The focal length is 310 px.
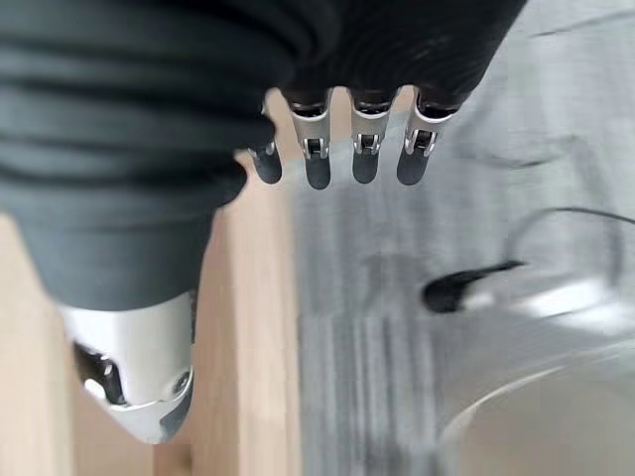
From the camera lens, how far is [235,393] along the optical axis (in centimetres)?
66.5

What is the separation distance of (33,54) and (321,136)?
117 mm

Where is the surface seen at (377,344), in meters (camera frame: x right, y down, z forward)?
(0.151, 0.179, 0.618)

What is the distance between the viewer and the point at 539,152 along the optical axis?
0.53 metres

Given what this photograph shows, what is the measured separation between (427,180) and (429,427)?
17.93 inches

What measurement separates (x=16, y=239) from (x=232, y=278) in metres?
0.38

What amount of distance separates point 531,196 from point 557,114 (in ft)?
0.47

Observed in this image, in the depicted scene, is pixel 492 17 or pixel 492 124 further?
pixel 492 124

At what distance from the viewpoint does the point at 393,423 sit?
1.964 ft

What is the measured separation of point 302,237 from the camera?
2.278ft

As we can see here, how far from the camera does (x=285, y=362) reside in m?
0.65

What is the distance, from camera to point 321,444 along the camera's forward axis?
65.5 centimetres

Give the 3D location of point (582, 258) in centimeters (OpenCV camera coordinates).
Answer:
(44.5, 0.7, 49.2)

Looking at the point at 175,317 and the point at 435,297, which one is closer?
the point at 175,317

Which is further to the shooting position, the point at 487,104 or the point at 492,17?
the point at 487,104

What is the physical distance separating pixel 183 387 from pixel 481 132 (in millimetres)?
655

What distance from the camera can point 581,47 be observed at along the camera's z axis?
506 mm

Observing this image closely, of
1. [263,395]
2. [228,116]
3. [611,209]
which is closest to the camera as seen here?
[228,116]

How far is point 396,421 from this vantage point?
1.956 ft

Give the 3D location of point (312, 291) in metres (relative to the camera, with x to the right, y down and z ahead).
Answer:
(0.024, 0.081, 0.679)

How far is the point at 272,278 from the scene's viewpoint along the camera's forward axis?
64.4 centimetres

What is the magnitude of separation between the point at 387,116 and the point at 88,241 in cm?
13.6

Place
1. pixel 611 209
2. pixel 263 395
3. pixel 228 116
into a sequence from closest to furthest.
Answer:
pixel 228 116 → pixel 611 209 → pixel 263 395
